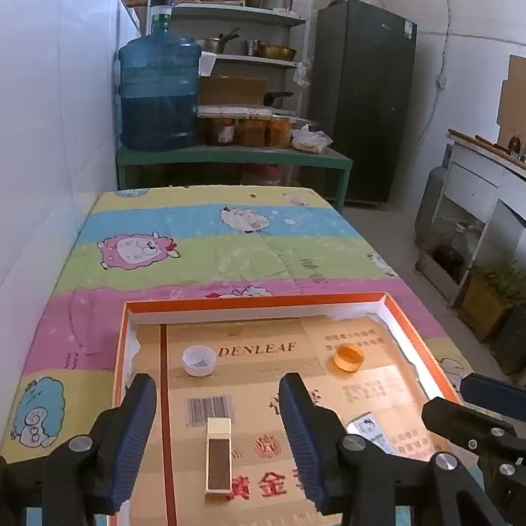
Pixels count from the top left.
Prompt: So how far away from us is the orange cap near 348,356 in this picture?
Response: 30.0 cm

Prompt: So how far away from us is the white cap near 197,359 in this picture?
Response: 28.6 cm

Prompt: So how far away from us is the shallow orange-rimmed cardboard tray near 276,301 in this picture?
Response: 33.9 cm

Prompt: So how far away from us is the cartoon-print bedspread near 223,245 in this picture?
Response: 47.8 cm

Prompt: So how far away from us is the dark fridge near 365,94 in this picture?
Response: 160.4 cm

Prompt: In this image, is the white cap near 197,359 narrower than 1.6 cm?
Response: no

